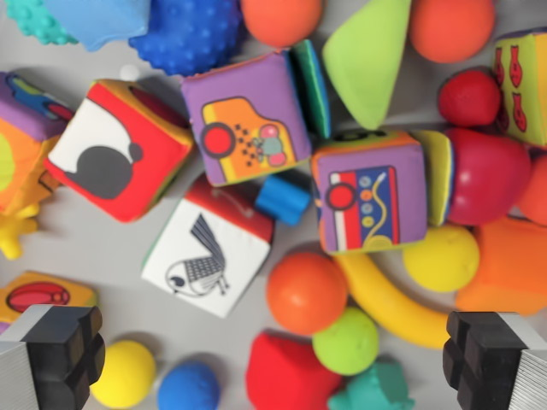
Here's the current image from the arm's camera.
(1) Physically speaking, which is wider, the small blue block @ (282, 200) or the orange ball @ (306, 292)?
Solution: The orange ball
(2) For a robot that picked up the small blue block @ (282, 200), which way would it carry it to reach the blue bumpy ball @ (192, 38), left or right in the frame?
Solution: Left
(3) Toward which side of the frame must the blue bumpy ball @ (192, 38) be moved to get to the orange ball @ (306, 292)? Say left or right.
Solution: Right
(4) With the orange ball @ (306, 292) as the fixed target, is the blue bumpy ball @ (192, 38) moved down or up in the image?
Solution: Down
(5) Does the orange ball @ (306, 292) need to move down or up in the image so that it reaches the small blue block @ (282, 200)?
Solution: Up
